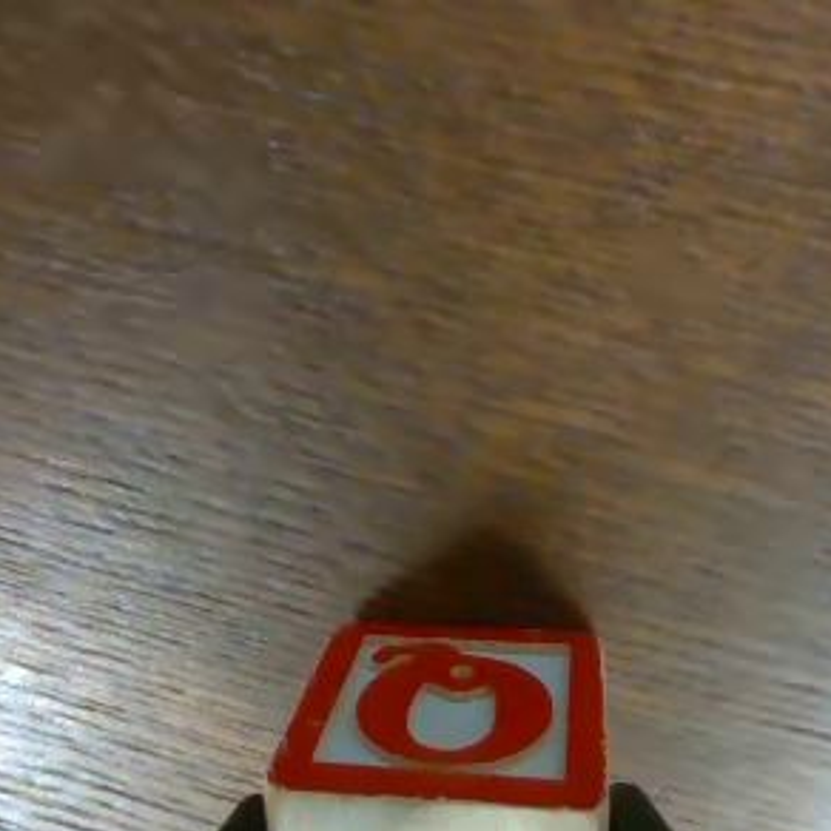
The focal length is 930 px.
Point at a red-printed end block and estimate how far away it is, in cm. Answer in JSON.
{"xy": [445, 712], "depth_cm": 8.8}
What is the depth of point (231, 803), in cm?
11.9
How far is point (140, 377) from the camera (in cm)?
9.9
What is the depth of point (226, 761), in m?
0.12
